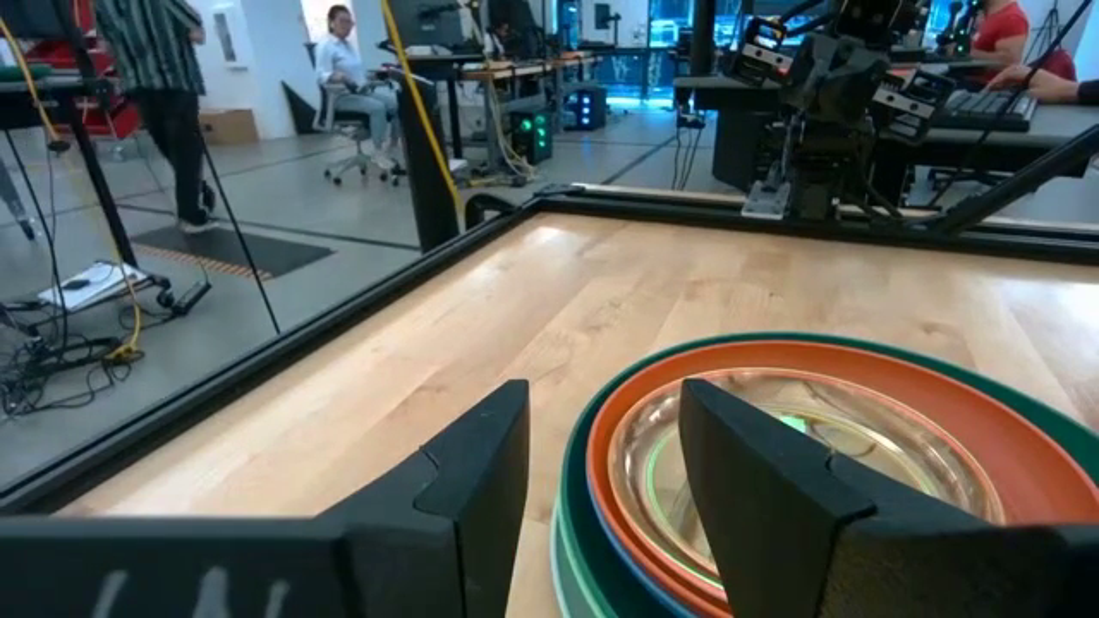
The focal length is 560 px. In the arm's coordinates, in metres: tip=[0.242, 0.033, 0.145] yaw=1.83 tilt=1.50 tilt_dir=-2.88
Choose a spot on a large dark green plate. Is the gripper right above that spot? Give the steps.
Large dark green plate: at (601, 591)
Where the gripper would land: below the image
Error right in the image ≈ 0.005 m
Error up in the image ≈ 0.053 m
Image right, in the arm's axes = (cos(yaw), sin(yaw)) = (cos(1.83), sin(1.83)) = (-0.256, 0.967)
Image up, in the arm's axes = (-sin(yaw), cos(yaw)) = (-0.967, -0.256)
Move = error right × image right + error up × image up = 0.005 × (-0.256, 0.967) + 0.053 × (-0.967, -0.256) = (-0.053, -0.009) m
Target = tip + move = (0.242, 0.033) + (-0.053, -0.009) = (0.189, 0.024) m
Distance to move = √((-0.053)² + (-0.009)²) = 0.054 m
Lined up (within 0.02 m)? 0.054 ≥ 0.02, so no
